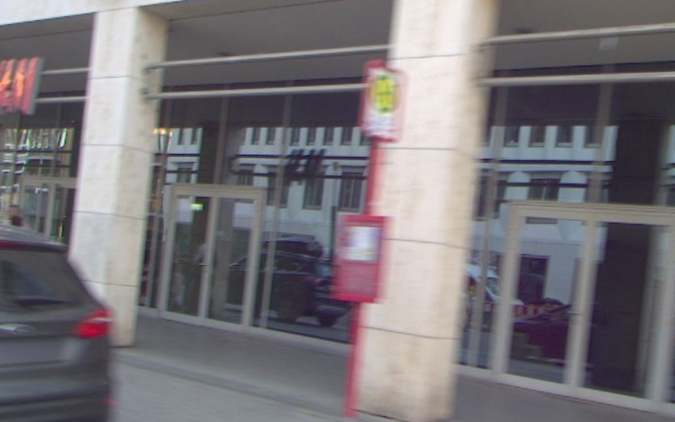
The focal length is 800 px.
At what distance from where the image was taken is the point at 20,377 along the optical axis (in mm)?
4618

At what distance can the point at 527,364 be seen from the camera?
16747mm

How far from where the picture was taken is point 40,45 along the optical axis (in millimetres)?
13522

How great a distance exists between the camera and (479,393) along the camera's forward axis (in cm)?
972

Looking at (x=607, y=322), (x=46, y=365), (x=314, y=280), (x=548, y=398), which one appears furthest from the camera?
(x=314, y=280)

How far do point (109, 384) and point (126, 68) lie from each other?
6445mm

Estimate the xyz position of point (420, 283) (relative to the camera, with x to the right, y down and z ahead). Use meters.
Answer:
(0.80, 0.66, 7.57)

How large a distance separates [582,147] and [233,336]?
74.7 feet

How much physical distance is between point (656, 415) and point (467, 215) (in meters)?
3.64

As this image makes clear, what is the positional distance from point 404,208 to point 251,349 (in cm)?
512

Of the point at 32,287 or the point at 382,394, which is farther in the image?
the point at 382,394

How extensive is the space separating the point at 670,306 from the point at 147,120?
706 centimetres

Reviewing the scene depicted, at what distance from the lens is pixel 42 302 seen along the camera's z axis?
478 cm

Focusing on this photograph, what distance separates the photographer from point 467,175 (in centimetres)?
774

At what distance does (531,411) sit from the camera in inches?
339

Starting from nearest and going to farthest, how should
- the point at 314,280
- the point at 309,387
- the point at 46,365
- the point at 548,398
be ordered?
the point at 46,365 → the point at 309,387 → the point at 548,398 → the point at 314,280

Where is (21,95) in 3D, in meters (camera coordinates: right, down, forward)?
(-4.52, -1.56, 12.47)

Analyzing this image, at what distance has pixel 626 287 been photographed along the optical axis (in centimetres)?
1234

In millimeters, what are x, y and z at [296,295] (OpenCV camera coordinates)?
(-874, 1844, 18093)

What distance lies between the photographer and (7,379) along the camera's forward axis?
460cm

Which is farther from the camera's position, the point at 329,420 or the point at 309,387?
the point at 309,387

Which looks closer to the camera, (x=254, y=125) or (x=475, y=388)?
(x=475, y=388)

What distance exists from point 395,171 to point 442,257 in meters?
0.98
